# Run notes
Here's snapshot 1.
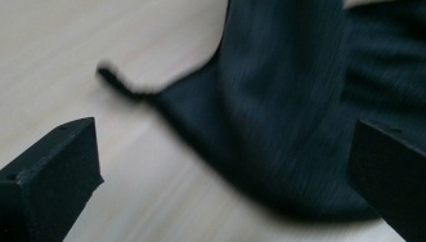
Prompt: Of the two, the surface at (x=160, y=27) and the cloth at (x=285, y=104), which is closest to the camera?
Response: the cloth at (x=285, y=104)

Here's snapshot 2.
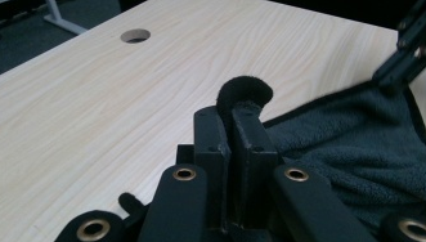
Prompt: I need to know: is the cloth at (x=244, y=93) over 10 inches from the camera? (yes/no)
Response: no

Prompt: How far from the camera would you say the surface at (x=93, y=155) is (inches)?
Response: 11 inches

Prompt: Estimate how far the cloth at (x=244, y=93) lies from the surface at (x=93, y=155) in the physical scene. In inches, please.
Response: 8 inches

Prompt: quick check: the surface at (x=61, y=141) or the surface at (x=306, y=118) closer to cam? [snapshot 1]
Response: the surface at (x=61, y=141)

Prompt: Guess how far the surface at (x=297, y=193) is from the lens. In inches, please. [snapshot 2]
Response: 3 inches

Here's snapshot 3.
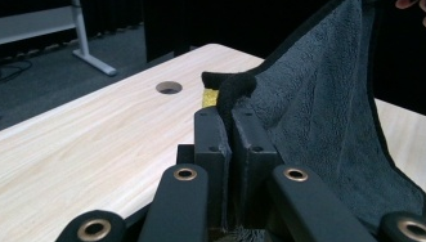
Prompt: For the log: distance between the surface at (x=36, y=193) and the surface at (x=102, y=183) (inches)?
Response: 3 inches

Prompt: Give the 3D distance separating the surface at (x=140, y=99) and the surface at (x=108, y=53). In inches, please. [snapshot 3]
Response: 74 inches

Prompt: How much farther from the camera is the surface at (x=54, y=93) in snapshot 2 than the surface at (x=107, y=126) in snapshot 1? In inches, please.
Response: 6 inches

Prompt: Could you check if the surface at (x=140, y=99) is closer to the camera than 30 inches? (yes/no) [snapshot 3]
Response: yes

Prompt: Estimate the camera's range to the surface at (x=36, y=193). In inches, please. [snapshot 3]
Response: 12 inches

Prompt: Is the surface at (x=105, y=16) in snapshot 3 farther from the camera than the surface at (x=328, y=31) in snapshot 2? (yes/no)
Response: yes

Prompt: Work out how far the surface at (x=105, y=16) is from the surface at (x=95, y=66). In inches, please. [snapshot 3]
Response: 26 inches

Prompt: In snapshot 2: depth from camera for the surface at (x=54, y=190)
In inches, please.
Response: 10 inches

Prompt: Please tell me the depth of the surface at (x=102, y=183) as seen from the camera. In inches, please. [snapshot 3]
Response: 13 inches

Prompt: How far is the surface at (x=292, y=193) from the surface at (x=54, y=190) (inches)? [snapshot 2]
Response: 10 inches

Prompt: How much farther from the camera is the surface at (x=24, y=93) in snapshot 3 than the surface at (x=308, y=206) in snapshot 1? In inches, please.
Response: 58 inches

